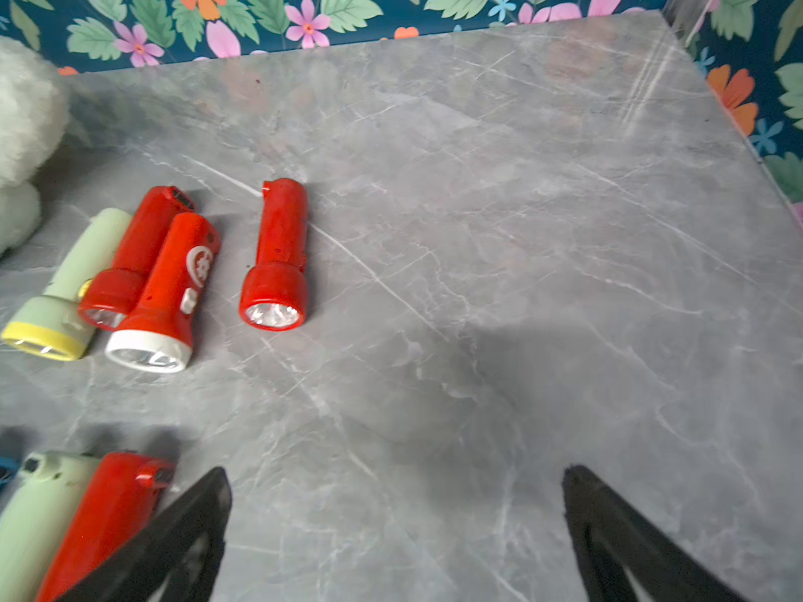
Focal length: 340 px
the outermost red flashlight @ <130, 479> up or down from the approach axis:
Down.
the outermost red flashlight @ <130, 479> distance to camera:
193 mm.
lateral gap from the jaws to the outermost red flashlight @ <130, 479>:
150 mm to the left.
